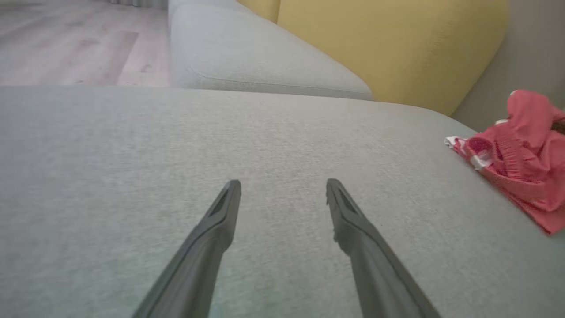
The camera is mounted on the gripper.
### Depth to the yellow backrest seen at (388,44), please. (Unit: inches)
26 in.

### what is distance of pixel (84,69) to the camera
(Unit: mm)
1045 mm.

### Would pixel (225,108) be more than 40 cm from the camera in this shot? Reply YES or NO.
NO.

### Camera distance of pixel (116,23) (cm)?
178 cm.

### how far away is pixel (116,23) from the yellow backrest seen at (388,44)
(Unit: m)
2.28 m.

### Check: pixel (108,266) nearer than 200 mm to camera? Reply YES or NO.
YES.

